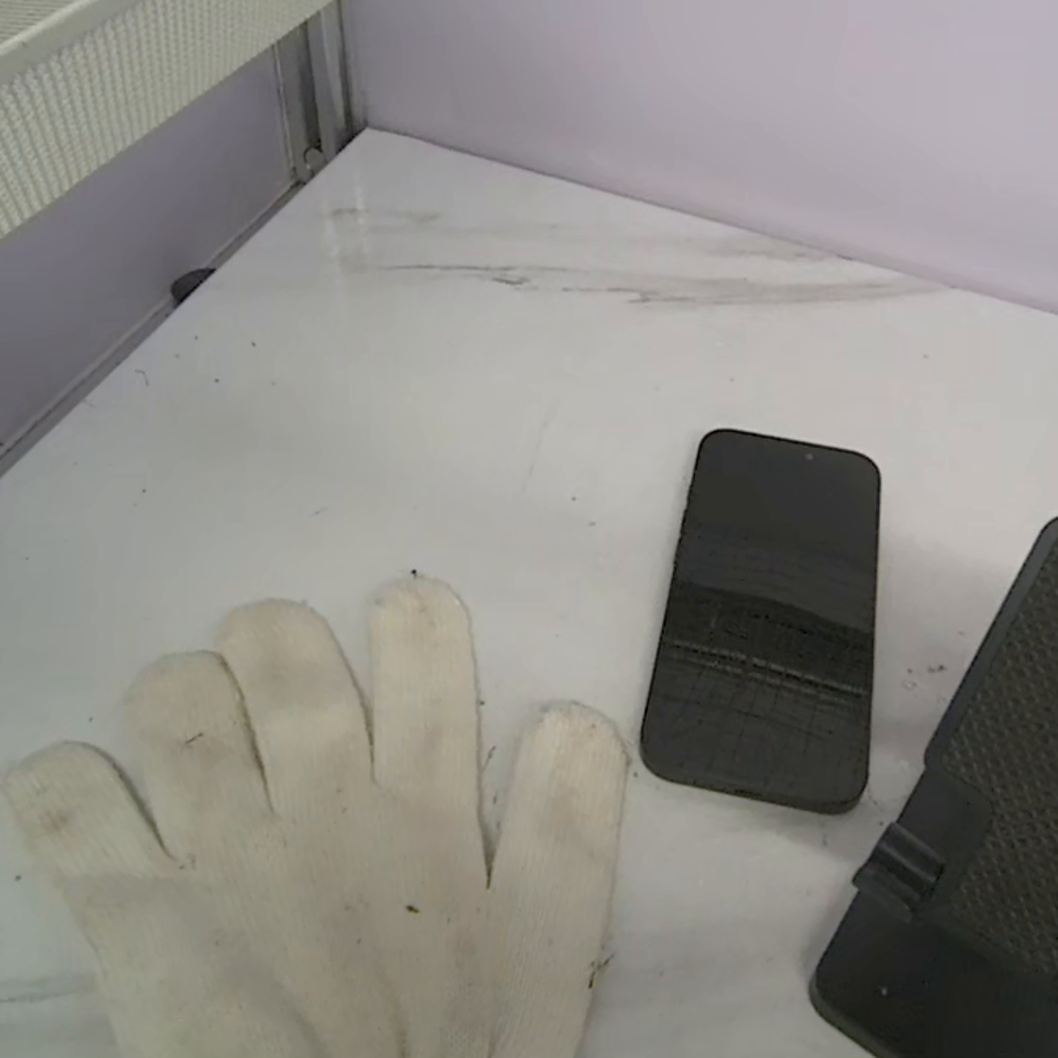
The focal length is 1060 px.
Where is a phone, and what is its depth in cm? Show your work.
Position in the image: (755, 726)
Opposite edges: (666, 600), (873, 638)
Size in the image = sqrt((873 - 666)^2 + (638 - 600)^2) = 210 px
Real size: about 7.2 cm
Distance = focal length * real size / size in the image = 1060 * 7.2 / 210 = 36.3 cm
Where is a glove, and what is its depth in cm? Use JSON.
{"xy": [348, 980], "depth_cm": 26.7}
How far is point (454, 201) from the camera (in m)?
0.52
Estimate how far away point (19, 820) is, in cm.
28.9
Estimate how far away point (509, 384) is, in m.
0.44
